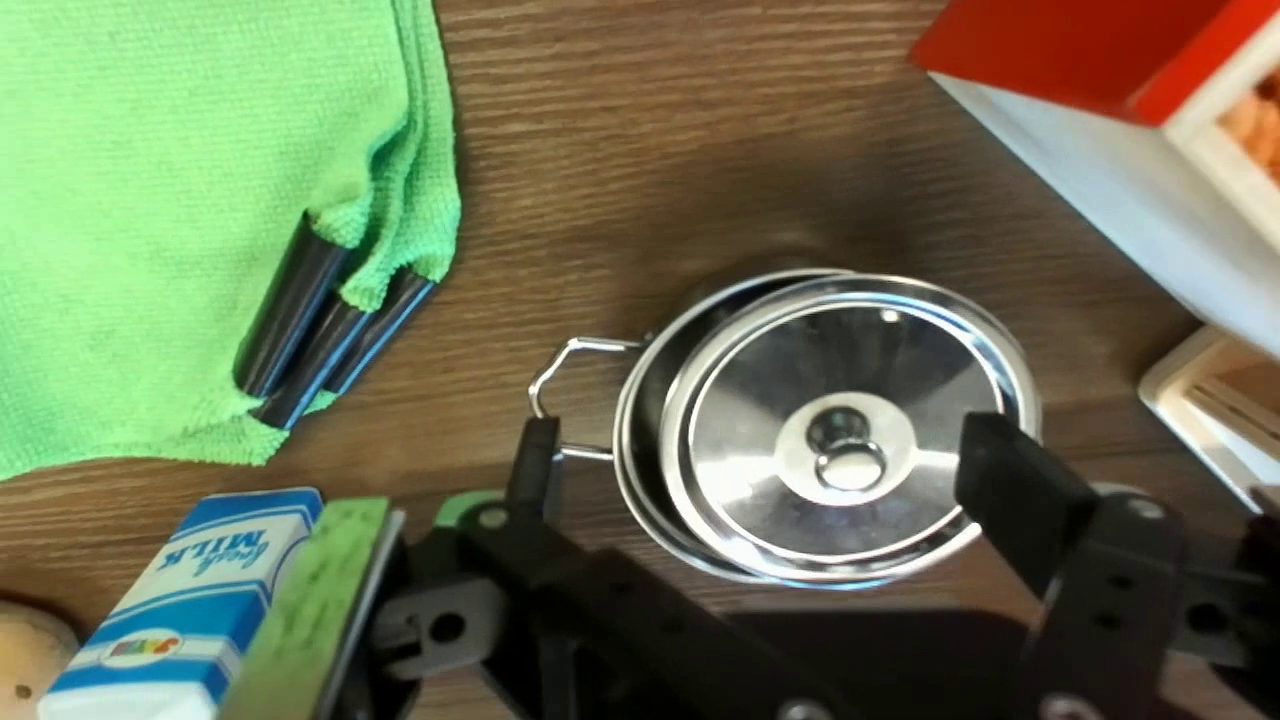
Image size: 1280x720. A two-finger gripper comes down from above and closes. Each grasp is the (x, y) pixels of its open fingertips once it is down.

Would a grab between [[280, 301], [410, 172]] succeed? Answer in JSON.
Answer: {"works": false, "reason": "too_narrow"}

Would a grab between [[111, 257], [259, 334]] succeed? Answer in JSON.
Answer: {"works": false, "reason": "finger_hits_object"}

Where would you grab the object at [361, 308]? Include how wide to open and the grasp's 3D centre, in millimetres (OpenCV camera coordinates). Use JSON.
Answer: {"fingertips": [[224, 278], [378, 382]], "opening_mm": 48, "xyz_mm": [-94, -8, 203]}

